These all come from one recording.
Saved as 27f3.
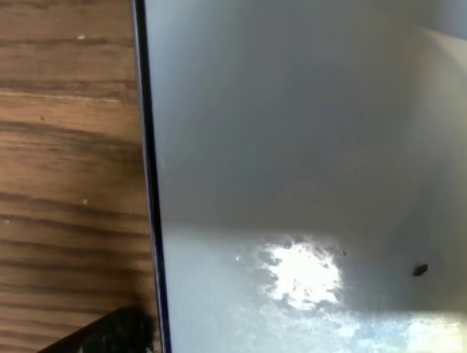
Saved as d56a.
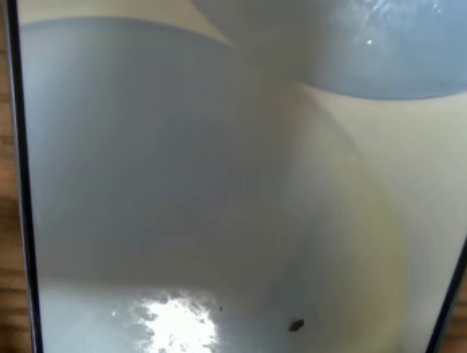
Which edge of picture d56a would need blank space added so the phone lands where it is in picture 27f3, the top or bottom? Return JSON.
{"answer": "bottom"}
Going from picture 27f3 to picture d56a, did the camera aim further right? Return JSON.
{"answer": "yes"}
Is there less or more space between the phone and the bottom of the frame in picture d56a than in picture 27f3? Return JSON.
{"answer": "less"}
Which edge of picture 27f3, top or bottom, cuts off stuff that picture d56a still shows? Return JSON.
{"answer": "top"}
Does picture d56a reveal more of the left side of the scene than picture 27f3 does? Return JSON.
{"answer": "no"}
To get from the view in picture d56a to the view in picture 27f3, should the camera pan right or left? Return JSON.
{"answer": "left"}
